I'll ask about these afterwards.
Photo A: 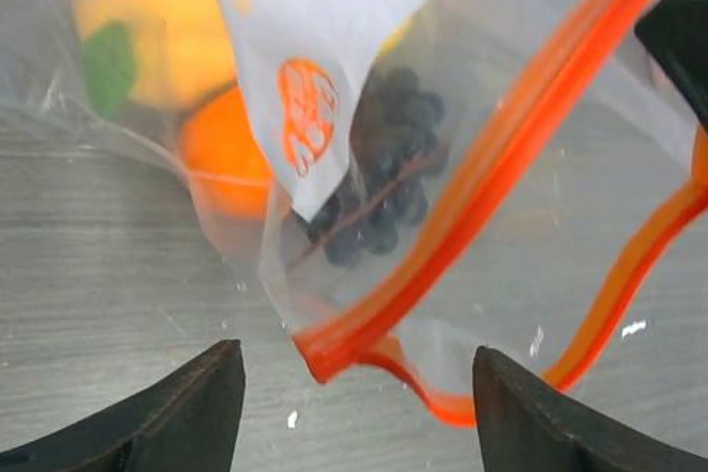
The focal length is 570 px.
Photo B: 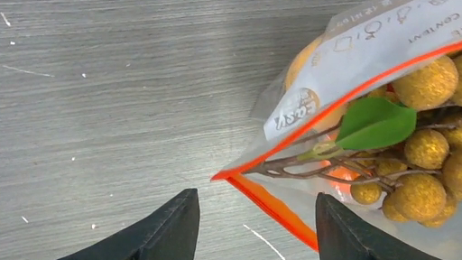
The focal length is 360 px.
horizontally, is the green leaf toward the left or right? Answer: right
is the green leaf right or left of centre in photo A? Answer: left
